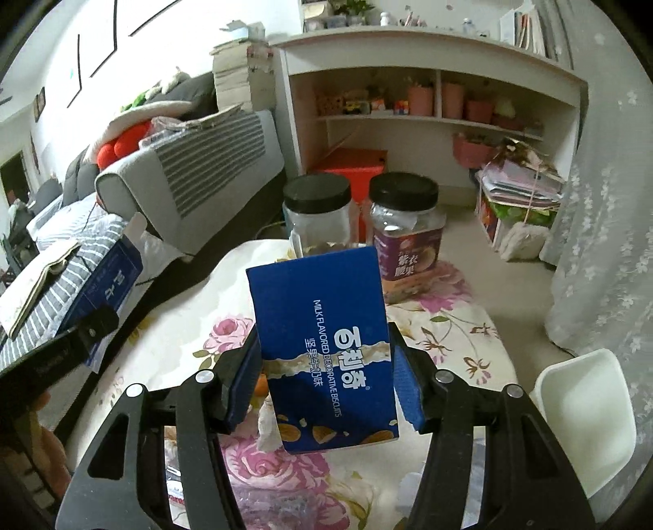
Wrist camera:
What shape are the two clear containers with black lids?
They are cylindrical jars.
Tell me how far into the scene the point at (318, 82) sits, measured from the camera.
827 mm
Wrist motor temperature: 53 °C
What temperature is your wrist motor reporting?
My wrist motor is reporting 53 °C.
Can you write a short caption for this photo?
Gripper holding a blue packet above a floral tablecloth
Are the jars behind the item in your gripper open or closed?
They are closed with black lids.
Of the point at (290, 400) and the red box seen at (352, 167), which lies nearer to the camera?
The point at (290, 400)
